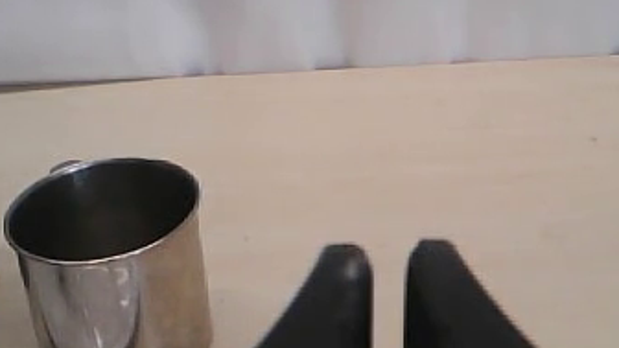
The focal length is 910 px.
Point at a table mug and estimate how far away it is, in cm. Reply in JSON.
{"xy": [104, 234], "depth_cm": 44.2}
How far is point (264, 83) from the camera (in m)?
0.707
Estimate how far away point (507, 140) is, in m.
0.617
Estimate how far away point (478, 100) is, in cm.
67.4
